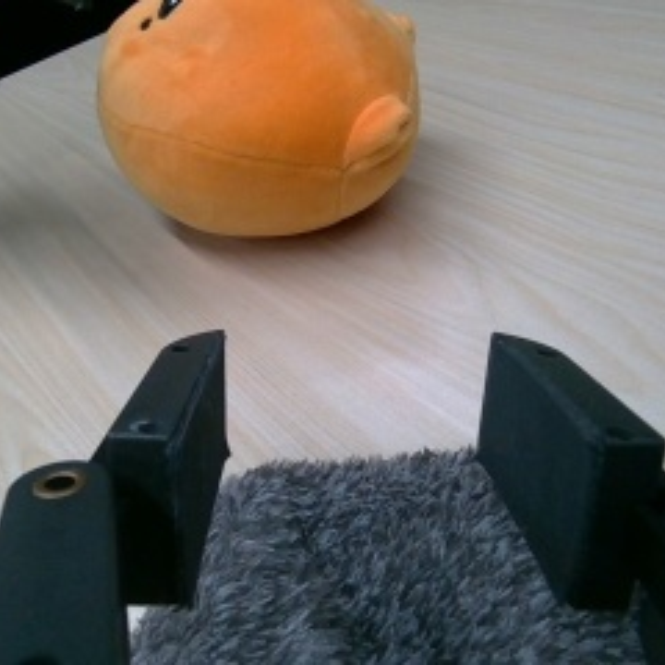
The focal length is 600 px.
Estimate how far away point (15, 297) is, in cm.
30.3
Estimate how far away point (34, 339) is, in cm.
27.6
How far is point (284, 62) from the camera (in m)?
0.223
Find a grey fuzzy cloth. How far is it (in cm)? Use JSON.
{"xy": [372, 569], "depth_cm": 14.8}
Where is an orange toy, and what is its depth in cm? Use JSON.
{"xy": [259, 90], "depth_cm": 22.4}
